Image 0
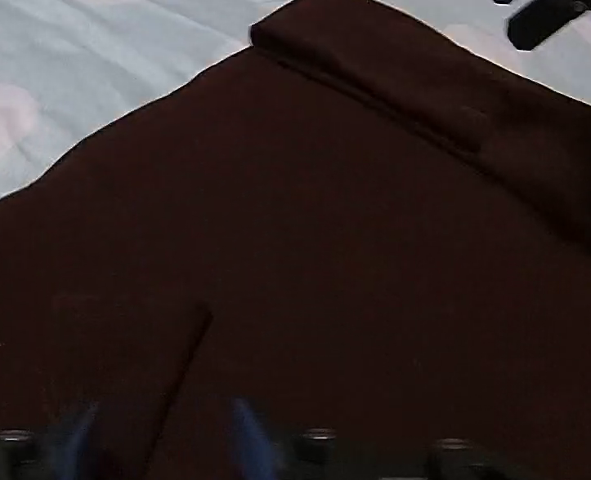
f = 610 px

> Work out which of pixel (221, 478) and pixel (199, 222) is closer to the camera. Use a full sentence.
Of pixel (199, 222) and pixel (221, 478), the one nearer the lens is pixel (221, 478).
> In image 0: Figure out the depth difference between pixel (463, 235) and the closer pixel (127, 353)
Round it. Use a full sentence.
Along the optical axis, pixel (463, 235) is offset behind pixel (127, 353) by 8 centimeters.
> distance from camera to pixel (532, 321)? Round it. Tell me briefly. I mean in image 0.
The camera is separated from pixel (532, 321) by 27 centimeters.
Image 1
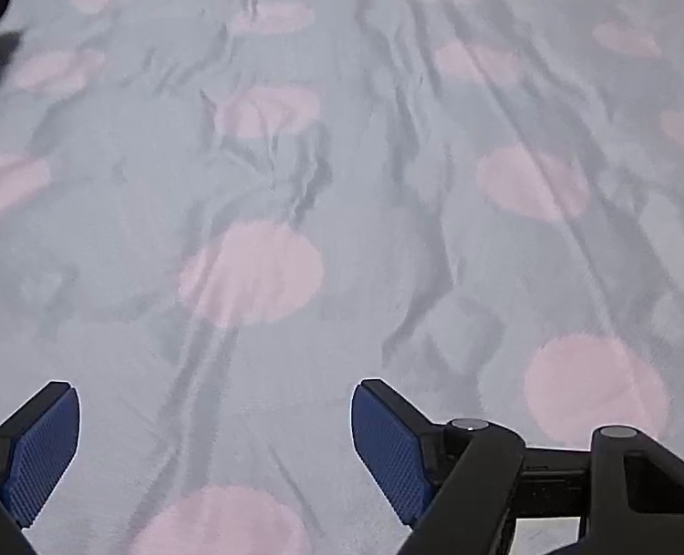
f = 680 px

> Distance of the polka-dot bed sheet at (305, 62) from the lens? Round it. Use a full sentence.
The polka-dot bed sheet at (305, 62) has a depth from the camera of 50 centimeters.
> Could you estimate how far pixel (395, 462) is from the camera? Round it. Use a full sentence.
Seen from the camera, pixel (395, 462) lies at a depth of 12 centimeters.
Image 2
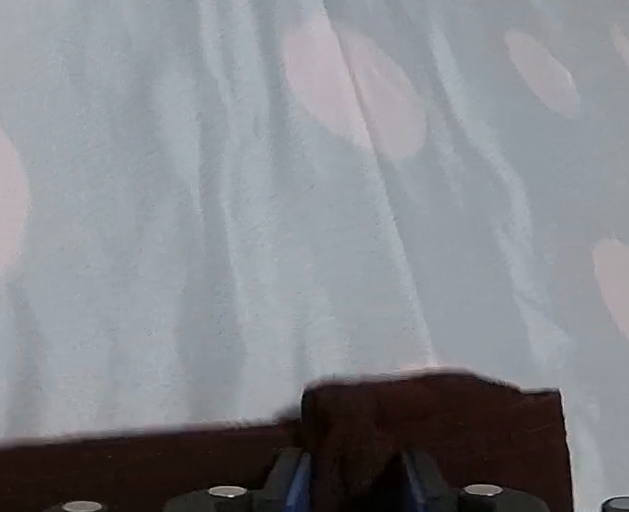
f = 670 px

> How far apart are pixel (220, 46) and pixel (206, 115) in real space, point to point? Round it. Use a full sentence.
The direct distance between pixel (220, 46) and pixel (206, 115) works out to 4 centimeters.
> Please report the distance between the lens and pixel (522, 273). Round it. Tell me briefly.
In camera coordinates, pixel (522, 273) has a depth of 27 centimeters.
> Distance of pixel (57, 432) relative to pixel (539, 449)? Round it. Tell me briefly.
The distance from pixel (539, 449) to pixel (57, 432) is 13 centimeters.
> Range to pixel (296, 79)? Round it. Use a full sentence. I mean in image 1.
The distance between the camera and pixel (296, 79) comes out to 48 centimeters.
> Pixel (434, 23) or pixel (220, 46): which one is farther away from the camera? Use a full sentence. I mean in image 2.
Between pixel (434, 23) and pixel (220, 46), the greater distance from the camera belongs to pixel (434, 23).
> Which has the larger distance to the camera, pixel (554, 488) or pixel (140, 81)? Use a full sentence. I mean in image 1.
Comparing how far pixel (554, 488) and pixel (140, 81) are from the camera, the farther is pixel (140, 81).
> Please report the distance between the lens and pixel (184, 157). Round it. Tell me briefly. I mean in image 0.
From the lens, pixel (184, 157) is about 30 centimeters away.
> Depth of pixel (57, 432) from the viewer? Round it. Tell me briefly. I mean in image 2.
Pixel (57, 432) has a depth from the camera of 14 centimeters.
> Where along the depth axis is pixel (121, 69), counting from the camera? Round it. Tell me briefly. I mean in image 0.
The distance between the lens and pixel (121, 69) is 35 centimeters.
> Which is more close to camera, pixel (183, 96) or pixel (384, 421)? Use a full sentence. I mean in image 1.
Looking at pixel (183, 96) and pixel (384, 421), what sits nearer the lens is pixel (384, 421).
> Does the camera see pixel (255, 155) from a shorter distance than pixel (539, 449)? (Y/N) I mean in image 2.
N.
